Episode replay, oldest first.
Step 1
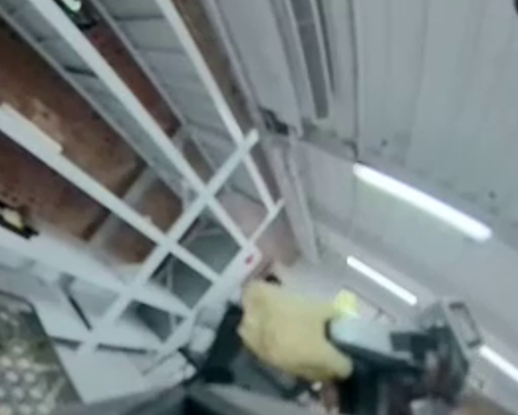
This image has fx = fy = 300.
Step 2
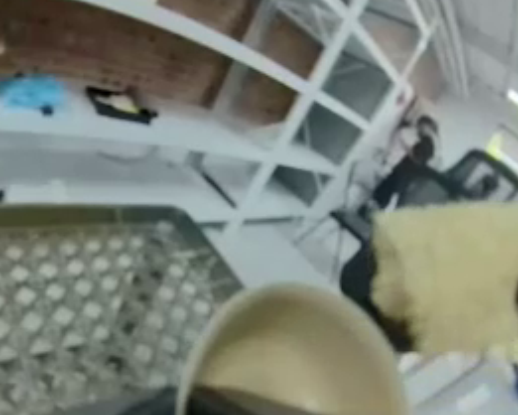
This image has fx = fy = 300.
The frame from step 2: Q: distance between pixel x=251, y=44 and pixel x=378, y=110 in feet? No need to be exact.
3 feet
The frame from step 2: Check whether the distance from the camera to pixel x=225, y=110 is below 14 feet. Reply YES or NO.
YES
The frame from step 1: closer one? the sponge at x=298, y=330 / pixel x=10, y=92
the sponge at x=298, y=330
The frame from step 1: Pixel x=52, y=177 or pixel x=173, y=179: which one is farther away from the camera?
pixel x=173, y=179
